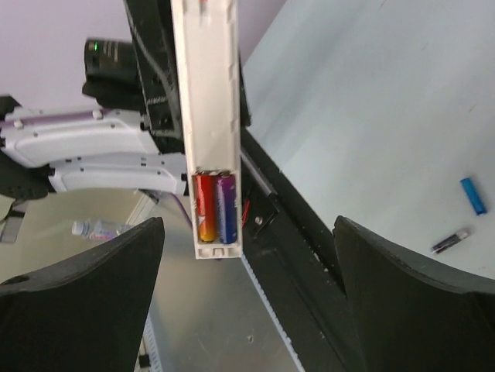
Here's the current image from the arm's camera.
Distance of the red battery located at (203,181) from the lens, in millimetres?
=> Maybe 172 mm.
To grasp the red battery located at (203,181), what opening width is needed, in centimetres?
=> 1.1 cm or so.
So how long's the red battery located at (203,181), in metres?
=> It's about 0.041 m long.
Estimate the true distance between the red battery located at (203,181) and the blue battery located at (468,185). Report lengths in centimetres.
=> 31.8 cm
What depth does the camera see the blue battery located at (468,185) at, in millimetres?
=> 337 mm from the camera.
